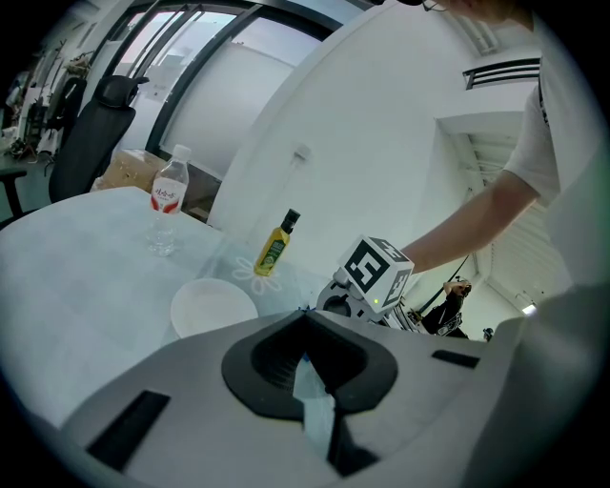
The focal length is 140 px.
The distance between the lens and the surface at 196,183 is 1179 mm.
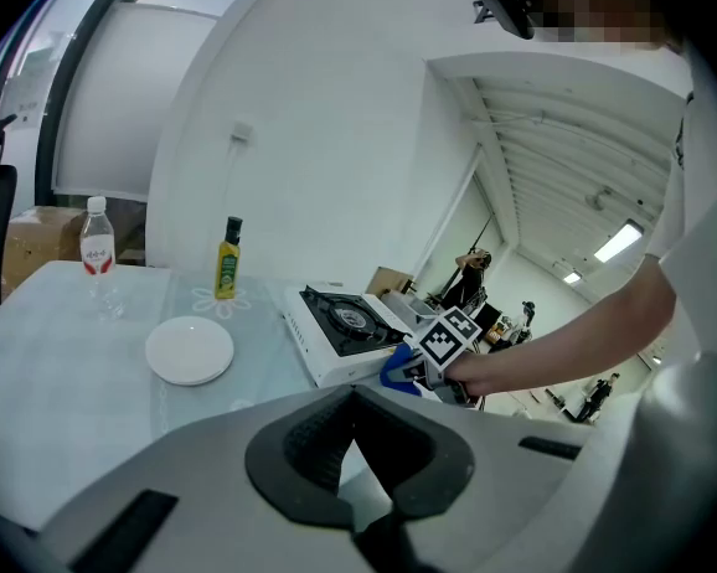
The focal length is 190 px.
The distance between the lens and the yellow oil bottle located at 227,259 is 378 mm.
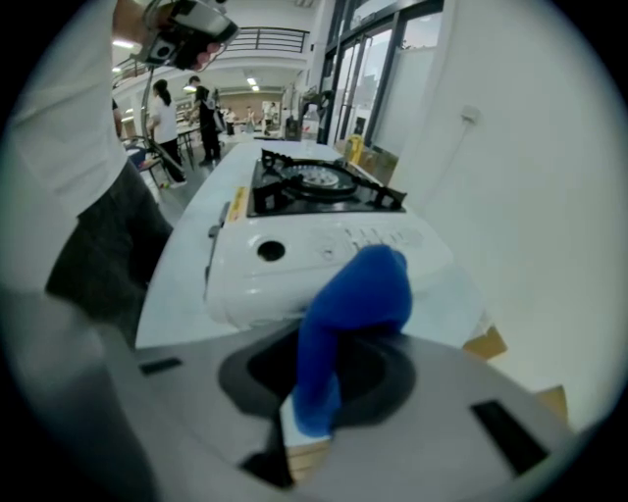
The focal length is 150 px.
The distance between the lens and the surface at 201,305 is 141 mm.
